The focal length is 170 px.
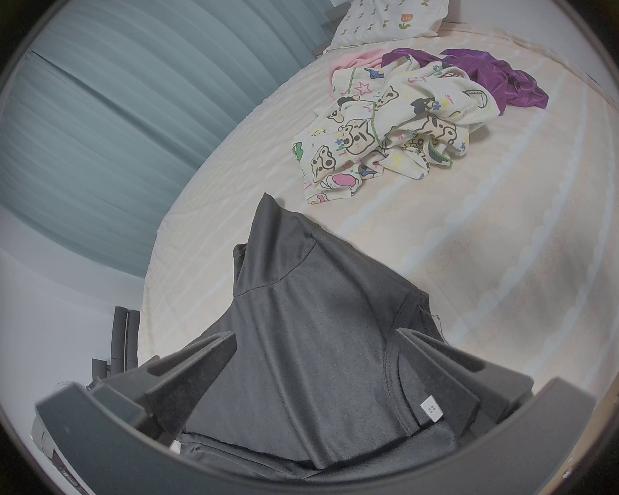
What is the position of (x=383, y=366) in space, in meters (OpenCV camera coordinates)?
(0.065, 0.105, 0.128)

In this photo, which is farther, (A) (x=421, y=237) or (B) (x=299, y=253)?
(B) (x=299, y=253)

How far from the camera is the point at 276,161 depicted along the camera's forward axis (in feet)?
1.20

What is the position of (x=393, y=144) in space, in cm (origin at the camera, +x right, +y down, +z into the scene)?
(9.5, -11.7, 16.9)

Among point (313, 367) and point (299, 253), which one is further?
point (299, 253)

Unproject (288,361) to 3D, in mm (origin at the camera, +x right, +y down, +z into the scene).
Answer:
(-24, 128, 175)

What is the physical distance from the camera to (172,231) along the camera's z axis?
71.8cm

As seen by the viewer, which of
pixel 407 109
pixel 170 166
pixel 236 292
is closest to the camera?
pixel 407 109

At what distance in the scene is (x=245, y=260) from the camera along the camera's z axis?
26.0 centimetres

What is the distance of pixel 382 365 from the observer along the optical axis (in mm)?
129

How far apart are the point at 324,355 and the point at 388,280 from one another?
0.326 feet

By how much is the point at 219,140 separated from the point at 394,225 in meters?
1.44

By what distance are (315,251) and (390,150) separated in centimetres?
15.2

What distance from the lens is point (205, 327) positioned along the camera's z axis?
291mm

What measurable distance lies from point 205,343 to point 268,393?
16.6 cm

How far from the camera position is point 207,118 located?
950mm

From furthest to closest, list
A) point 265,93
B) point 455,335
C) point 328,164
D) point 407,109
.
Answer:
point 265,93 → point 328,164 → point 407,109 → point 455,335

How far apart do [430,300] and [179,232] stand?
2.696 ft

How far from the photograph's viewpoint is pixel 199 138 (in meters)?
1.03

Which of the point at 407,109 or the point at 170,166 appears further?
the point at 170,166

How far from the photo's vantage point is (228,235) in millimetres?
358

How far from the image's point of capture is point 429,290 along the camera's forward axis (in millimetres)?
135

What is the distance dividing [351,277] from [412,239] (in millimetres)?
74
